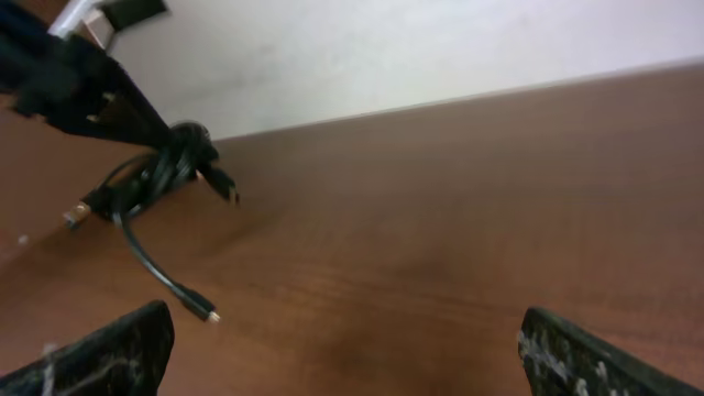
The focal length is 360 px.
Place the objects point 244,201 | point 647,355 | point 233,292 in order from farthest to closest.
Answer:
point 244,201, point 233,292, point 647,355

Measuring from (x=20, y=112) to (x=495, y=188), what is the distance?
40.7 cm

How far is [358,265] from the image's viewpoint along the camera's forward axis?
36.5 centimetres

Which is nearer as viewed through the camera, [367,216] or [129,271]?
[367,216]

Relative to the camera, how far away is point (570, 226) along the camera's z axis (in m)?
0.305

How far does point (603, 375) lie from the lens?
66 millimetres

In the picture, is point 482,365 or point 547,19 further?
point 547,19

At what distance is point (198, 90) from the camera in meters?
0.860

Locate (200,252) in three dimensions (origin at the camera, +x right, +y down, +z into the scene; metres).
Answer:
(-0.211, 0.080, 0.508)

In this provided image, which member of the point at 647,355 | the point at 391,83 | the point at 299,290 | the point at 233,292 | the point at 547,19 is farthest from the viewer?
the point at 391,83

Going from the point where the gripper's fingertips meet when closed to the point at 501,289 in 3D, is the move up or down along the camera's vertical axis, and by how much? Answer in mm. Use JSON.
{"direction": "down", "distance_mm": 39}

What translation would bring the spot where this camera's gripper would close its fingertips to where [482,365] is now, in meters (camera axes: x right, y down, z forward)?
(0.090, 0.079, 0.143)

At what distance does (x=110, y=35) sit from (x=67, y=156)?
75.8 cm

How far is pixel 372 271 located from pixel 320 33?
18.29 inches

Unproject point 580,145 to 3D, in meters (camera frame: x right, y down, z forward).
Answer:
(0.254, -0.056, 0.388)

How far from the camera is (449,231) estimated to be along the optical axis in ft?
1.164

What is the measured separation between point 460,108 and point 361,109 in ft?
0.648

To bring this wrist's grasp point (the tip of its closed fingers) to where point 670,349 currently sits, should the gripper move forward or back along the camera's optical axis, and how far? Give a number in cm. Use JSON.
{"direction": "forward", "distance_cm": 11.2}

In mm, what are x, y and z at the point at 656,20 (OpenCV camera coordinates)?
(375, -215, 432)

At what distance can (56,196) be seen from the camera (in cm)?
83.2

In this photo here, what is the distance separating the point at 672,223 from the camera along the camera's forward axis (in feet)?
0.888

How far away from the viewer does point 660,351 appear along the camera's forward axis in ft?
0.681

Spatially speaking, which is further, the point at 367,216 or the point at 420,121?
the point at 420,121

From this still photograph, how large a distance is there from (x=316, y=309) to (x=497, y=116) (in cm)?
37.3

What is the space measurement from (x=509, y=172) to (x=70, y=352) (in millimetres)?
407

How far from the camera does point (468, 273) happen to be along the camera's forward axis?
305 millimetres

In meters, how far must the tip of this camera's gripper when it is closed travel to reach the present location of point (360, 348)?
0.208
